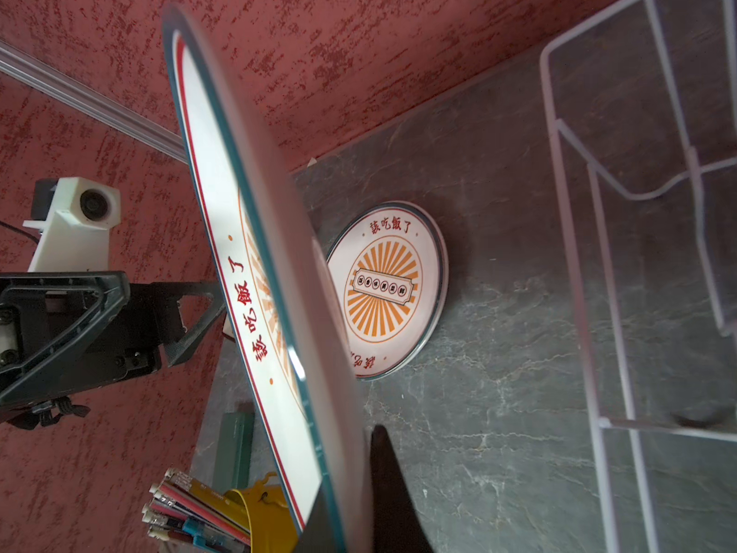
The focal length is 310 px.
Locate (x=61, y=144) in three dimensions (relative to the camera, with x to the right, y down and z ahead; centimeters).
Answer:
(-56.0, -22.5, 53.7)

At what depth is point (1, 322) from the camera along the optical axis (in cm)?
15.4

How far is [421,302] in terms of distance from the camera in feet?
1.072

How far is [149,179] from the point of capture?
634mm

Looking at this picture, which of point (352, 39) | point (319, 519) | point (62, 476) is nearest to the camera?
point (319, 519)

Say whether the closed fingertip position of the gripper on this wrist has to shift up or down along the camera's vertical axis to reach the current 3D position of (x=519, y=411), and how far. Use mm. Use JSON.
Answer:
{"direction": "down", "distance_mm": 53}

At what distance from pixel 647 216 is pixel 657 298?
0.057m

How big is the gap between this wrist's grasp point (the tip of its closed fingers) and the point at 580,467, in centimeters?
21.1

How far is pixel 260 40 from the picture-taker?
15.51 inches

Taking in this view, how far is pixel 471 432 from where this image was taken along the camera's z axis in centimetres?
27.7

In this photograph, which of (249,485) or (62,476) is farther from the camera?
(62,476)

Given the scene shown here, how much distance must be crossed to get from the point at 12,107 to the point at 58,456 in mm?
564

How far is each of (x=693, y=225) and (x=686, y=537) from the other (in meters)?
0.176

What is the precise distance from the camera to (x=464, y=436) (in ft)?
0.919

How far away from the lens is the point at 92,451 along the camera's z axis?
0.555 metres

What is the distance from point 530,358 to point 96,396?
2.359 feet

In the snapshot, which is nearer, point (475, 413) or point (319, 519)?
point (319, 519)

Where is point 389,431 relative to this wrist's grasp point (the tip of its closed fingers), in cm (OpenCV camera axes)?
(2.7, 10.5, 23.9)

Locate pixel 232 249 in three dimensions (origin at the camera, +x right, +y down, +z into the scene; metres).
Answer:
(-0.087, -0.016, 0.194)

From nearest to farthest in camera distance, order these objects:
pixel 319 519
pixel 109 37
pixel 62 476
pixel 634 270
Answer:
1. pixel 319 519
2. pixel 634 270
3. pixel 109 37
4. pixel 62 476

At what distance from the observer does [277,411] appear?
18.9 centimetres

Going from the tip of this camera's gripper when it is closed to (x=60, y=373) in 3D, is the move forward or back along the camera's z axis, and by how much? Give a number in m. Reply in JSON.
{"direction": "forward", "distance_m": 0.065}

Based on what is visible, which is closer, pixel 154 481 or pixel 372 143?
pixel 372 143

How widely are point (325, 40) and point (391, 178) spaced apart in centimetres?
17.9

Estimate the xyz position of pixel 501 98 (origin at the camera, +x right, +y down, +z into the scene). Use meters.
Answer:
(0.146, -0.184, 0.344)

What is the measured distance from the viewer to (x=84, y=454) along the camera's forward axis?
54.8cm

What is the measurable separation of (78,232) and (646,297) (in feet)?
1.319
